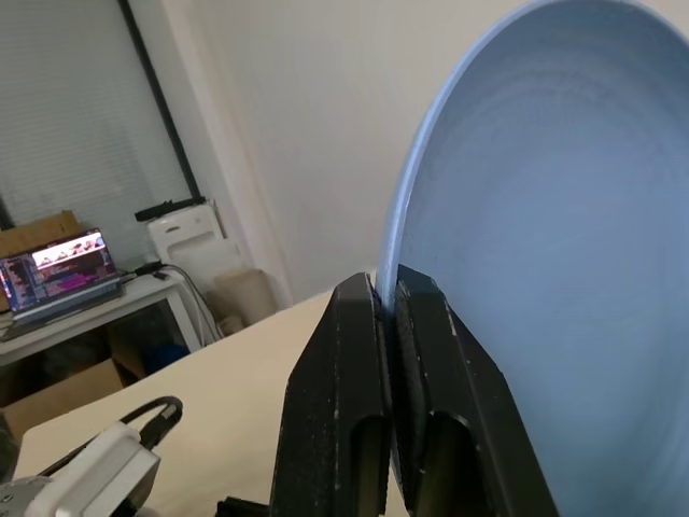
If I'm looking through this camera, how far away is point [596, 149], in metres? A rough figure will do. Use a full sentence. The distance from the camera to point [596, 149] is 0.15 m.
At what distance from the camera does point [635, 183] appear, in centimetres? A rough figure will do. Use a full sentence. In camera coordinates, point [635, 183] has a depth of 16 cm.
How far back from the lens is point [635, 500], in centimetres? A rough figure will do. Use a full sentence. The range from the camera to point [635, 500] is 15 cm.
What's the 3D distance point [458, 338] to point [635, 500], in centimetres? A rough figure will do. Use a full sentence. The distance separating point [458, 338] and point [635, 500] is roughly 14 cm.
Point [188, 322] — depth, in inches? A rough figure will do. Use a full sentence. The estimated depth of point [188, 322] from the camera is 51 in.
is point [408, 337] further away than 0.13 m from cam no
